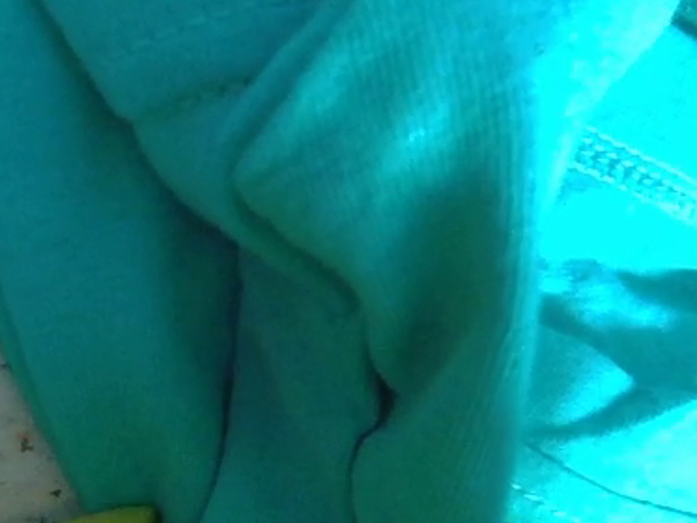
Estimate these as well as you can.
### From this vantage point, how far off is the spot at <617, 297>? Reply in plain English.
Approximately 5 inches.

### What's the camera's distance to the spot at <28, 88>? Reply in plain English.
Roughly 3 inches.

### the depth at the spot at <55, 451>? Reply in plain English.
It's 3 inches away.

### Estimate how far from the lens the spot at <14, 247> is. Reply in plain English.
I'd estimate 3 inches.

